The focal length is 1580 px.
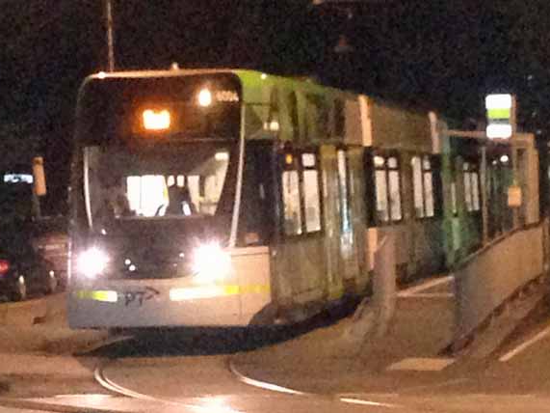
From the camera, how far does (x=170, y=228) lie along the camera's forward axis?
736 inches

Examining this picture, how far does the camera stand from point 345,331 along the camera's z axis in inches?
783

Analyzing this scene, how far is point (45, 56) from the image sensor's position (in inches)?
1908

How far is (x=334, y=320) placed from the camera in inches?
906

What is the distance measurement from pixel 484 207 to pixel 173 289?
16.0m

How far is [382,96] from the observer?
45.8 m

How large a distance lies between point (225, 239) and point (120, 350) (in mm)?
2470

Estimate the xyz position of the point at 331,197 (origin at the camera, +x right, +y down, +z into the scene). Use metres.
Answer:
(0.79, -0.13, 21.88)

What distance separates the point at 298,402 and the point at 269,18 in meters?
31.5

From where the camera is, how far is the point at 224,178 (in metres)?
18.8

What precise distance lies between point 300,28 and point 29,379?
1165 inches

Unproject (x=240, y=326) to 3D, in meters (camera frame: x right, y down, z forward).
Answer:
(-0.42, 1.44, 19.03)

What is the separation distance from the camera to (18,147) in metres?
42.6

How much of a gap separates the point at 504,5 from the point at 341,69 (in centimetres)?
879

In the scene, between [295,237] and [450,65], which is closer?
[295,237]

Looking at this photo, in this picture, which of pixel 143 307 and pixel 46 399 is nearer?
pixel 46 399

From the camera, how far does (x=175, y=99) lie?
63.1 ft

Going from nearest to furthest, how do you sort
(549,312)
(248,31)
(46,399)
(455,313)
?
1. (46,399)
2. (455,313)
3. (549,312)
4. (248,31)

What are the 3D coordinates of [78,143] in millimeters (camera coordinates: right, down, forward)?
(-2390, -767, 19246)

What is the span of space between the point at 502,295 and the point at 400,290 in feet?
12.8

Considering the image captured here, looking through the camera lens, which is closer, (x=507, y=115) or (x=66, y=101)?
(x=507, y=115)

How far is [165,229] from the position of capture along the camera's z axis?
18.7 metres

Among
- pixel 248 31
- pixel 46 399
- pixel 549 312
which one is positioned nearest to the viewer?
pixel 46 399
